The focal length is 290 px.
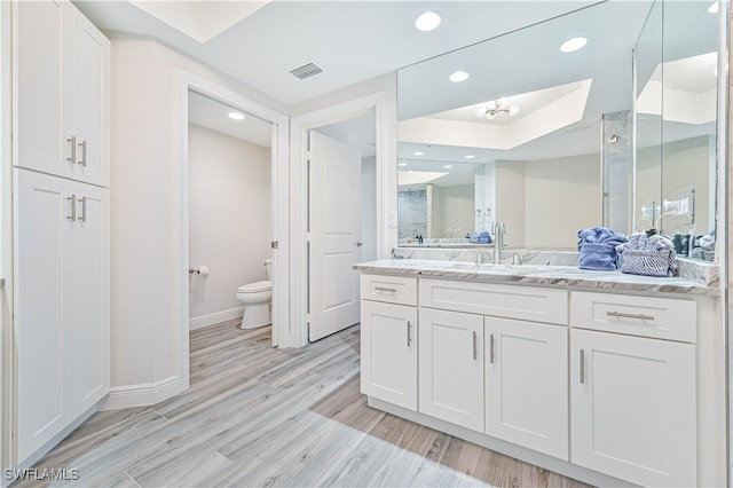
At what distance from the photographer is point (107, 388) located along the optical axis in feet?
5.55

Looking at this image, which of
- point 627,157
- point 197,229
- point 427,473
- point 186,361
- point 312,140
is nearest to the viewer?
point 427,473

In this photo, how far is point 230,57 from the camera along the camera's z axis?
204cm

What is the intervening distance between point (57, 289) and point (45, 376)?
0.39m

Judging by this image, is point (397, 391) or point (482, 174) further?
point (482, 174)

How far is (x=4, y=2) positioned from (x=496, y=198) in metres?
2.53

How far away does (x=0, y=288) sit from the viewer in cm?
117

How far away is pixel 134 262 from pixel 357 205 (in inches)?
84.1

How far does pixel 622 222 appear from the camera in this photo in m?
1.58

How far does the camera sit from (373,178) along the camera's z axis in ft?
13.6

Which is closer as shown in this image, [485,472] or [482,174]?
[485,472]

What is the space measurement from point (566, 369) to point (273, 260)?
2.29 m

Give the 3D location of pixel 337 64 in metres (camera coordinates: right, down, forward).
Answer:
(-0.21, -1.30, 2.11)

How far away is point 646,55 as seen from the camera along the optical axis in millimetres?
1512

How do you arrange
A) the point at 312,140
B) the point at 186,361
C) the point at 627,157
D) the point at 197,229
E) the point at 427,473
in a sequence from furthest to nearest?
the point at 197,229
the point at 312,140
the point at 186,361
the point at 627,157
the point at 427,473

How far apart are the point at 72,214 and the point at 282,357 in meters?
1.71

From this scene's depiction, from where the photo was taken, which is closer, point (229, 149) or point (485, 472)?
point (485, 472)

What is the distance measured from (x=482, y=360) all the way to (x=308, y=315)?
73.1 inches

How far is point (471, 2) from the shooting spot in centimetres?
154

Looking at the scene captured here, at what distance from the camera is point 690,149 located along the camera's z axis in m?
1.19

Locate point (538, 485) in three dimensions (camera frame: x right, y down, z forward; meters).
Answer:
(0.71, 0.99, 1.20)

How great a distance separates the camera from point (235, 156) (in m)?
3.67

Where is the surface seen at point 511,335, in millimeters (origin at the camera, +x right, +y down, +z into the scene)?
(653, 410, 1314)
